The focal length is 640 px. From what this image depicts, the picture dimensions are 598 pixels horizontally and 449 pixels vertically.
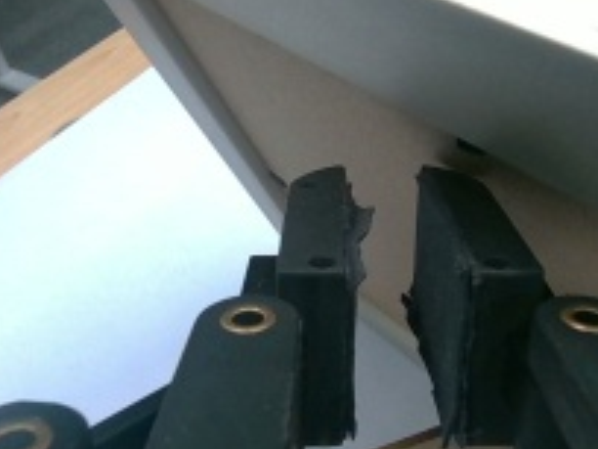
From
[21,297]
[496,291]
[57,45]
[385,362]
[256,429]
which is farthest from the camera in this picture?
[57,45]

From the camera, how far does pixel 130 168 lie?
0.376 meters

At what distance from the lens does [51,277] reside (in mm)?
316

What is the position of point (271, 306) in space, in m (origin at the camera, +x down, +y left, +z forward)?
(0.010, 0.003, 0.079)

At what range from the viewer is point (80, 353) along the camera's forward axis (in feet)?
0.914

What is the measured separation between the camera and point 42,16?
1.877 m

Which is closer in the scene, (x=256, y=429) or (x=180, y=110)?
(x=256, y=429)

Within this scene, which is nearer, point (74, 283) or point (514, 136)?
point (514, 136)

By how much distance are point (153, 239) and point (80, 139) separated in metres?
0.115

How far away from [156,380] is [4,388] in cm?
6.4

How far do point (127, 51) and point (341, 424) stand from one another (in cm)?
46.5

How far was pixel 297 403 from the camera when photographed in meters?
0.069

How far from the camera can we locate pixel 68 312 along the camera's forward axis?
0.298 m

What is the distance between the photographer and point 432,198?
0.340 ft

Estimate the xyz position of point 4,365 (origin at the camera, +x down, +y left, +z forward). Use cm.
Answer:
(6.1, 12.6, 27.8)

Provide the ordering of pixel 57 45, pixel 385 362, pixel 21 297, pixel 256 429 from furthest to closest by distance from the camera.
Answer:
pixel 57 45, pixel 21 297, pixel 385 362, pixel 256 429

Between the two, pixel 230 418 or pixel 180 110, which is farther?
pixel 180 110

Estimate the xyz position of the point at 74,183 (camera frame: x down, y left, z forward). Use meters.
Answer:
(-0.023, 0.127, 0.373)

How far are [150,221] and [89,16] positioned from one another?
1695 millimetres

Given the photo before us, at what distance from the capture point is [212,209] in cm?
34.0

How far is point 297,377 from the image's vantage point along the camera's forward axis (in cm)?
6.9

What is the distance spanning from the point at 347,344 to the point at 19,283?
269mm
